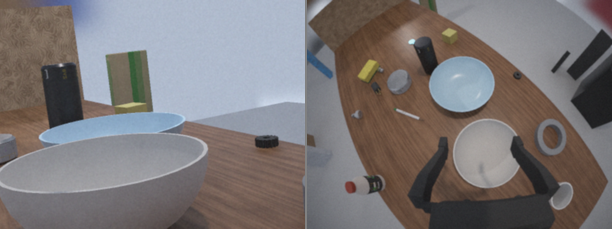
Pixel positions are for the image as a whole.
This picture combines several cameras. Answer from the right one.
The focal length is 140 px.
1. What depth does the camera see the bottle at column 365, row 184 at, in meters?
Roughly 0.261 m.
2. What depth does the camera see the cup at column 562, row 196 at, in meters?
Roughly 0.253 m.
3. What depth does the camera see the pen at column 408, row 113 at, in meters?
Roughly 0.405 m.
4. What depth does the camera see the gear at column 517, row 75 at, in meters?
Roughly 0.435 m.
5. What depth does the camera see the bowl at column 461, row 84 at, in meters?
Roughly 0.430 m.
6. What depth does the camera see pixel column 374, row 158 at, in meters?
Roughly 0.374 m.
